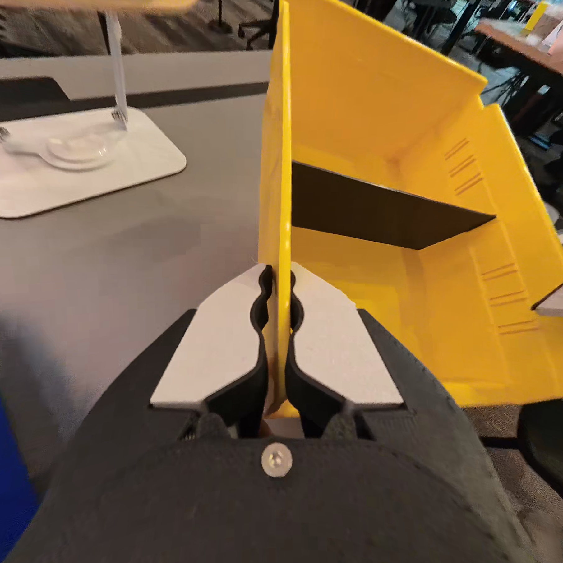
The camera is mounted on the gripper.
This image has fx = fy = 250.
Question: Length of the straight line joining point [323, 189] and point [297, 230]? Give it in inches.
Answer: 1.9 inches

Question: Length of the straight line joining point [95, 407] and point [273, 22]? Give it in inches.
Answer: 115.5 inches

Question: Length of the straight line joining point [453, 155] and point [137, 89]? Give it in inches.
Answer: 19.7 inches

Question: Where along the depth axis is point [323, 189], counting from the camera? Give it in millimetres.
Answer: 183 millimetres

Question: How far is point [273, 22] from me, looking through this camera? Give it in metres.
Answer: 2.077 metres

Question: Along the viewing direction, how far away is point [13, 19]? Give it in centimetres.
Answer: 177.1 centimetres

